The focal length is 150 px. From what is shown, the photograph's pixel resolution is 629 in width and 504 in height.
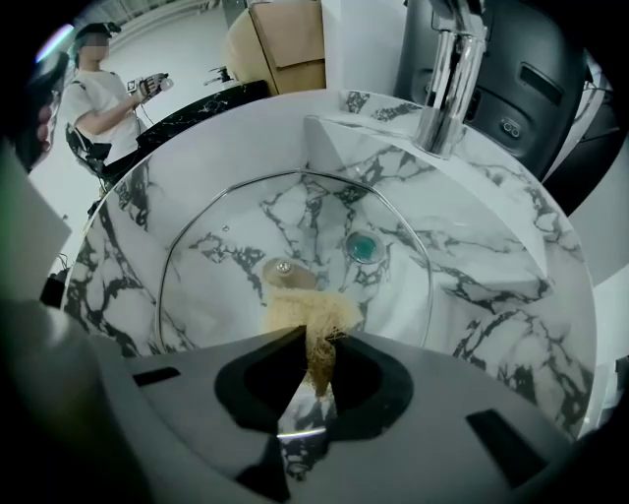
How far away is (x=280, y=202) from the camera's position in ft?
0.897

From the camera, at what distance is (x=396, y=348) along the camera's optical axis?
0.065 meters

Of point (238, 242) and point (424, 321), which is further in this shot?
point (238, 242)

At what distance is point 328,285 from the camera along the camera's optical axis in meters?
0.189

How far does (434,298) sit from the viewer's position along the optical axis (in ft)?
0.559

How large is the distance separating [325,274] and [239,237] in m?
0.156

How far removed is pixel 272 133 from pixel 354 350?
0.286 metres

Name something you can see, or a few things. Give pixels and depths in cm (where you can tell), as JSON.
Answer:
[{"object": "teal drain", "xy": [363, 245], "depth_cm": 21.7}, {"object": "chrome faucet", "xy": [446, 88]}, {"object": "glass pot lid", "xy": [221, 265]}, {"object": "marble sink", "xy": [492, 265]}]

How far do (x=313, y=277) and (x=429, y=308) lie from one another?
166mm

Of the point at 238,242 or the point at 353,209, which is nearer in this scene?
the point at 238,242

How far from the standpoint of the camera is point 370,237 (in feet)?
0.733

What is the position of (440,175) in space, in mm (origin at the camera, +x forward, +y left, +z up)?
(106, -118, 74)

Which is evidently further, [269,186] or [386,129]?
[269,186]

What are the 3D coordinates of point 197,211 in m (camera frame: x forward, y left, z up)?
(0.201, 0.196, 0.070)

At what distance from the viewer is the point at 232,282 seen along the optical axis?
0.639 feet

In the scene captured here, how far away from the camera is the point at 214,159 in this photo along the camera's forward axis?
0.554 feet

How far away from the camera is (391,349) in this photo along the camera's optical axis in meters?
0.065

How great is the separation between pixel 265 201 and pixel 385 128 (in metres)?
0.239
